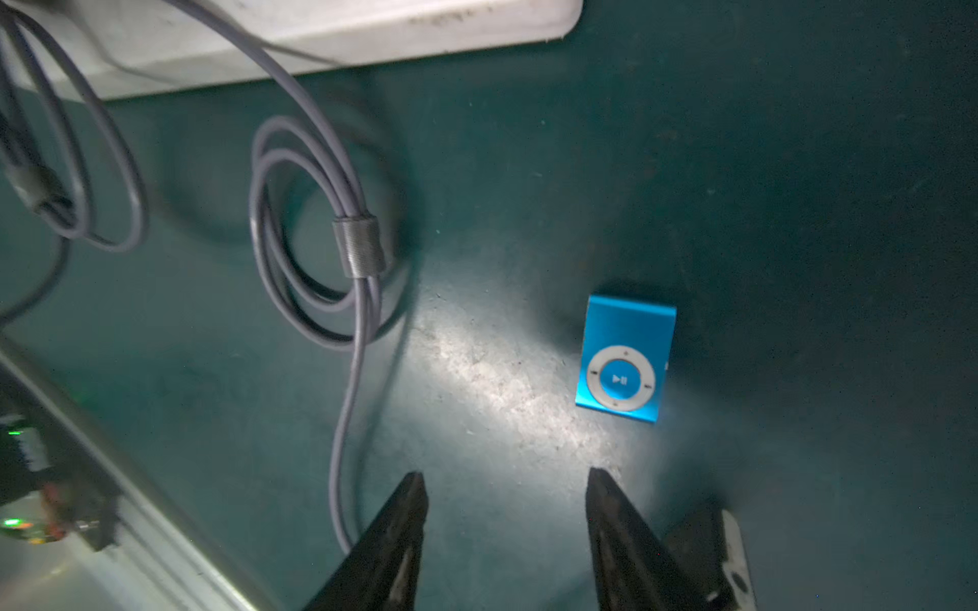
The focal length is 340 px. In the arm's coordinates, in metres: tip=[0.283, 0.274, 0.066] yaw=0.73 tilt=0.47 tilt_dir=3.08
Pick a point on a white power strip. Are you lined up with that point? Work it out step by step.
White power strip: pixel (140, 49)
Spot straight below the gripper: (545, 411)
Gap right in the image ~ -0.179 m
Gap up in the image ~ 0.143 m
Image right, in the arm's axes = (cos(yaw), sin(yaw)) = (cos(0.73), sin(0.73)) = (0.745, 0.667)
Image up, in the arm's axes = (-sin(yaw), cos(yaw)) = (-0.667, 0.745)
Move = gap right * image right + gap up * image up = -0.179 * (0.745, 0.667) + 0.143 * (-0.667, 0.745) = (-0.229, -0.013) m
New position = tip + move = (0.283, 0.274) + (-0.229, -0.013) = (0.054, 0.261) m
Distance to move = sqrt((-0.229)**2 + (-0.013)**2) = 0.229 m
Lined up (within 0.02 m)? 0.229 >= 0.02, so no
